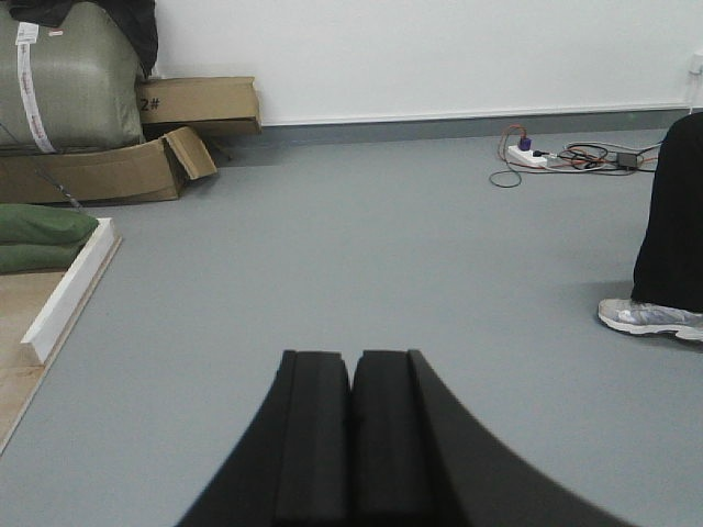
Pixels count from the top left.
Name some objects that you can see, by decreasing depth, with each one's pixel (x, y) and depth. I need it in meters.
white power strip: [514, 155]; 2.515 m
black power adapter: [624, 160]; 2.436 m
brown cardboard box: [216, 105]; 2.322 m
brown cardboard box: [156, 169]; 2.156 m
large green wrapped bundle: [71, 89]; 1.996 m
large green wrapped bundle: [32, 237]; 1.726 m
green fabric cushion: [19, 223]; 1.712 m
wooden board: [38, 311]; 1.598 m
white sneaker: [631, 316]; 1.452 m
black cloth: [668, 270]; 1.375 m

